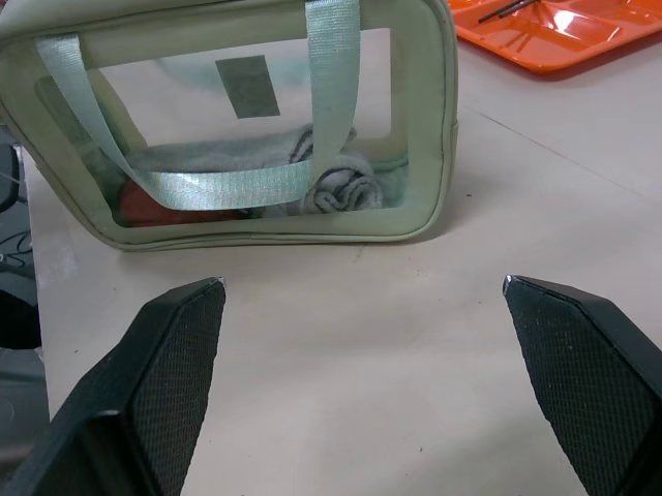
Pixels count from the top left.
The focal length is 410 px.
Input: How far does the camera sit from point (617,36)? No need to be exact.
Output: That's 41 centimeters.
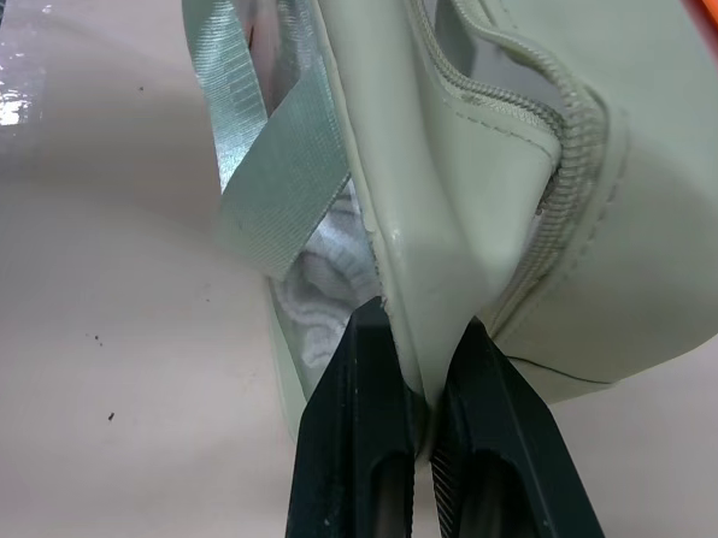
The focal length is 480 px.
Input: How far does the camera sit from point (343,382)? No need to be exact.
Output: That's 7 centimeters.
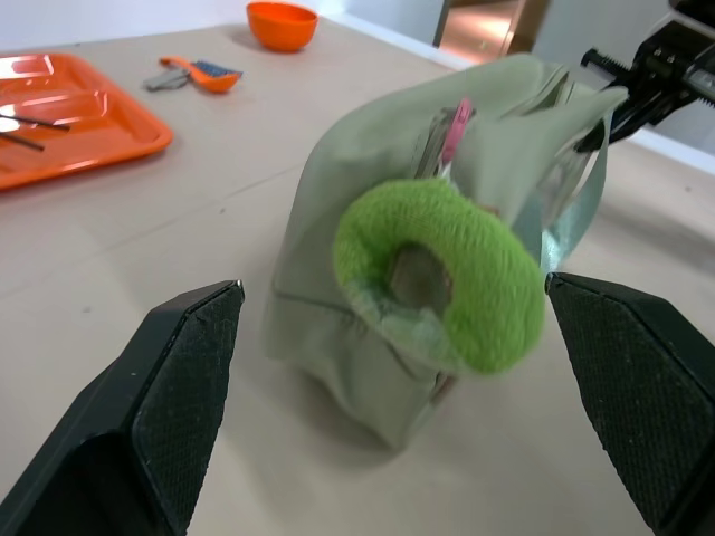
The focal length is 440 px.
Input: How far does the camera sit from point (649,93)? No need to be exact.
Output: That's 30 centimeters.
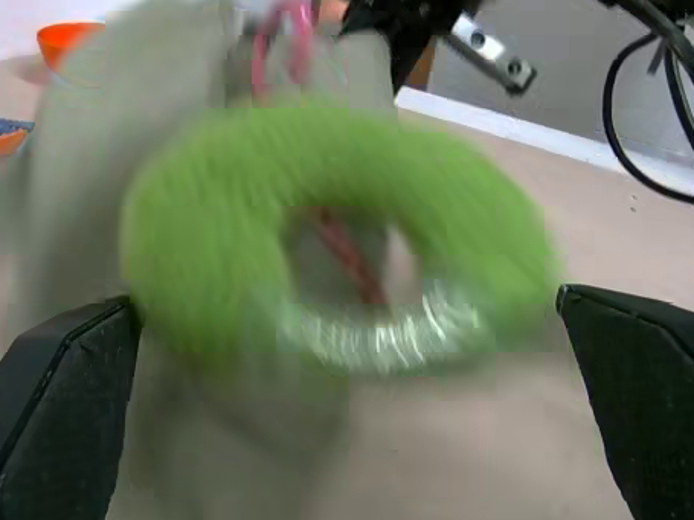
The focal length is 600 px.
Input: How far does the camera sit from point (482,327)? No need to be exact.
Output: That's 10 centimeters.
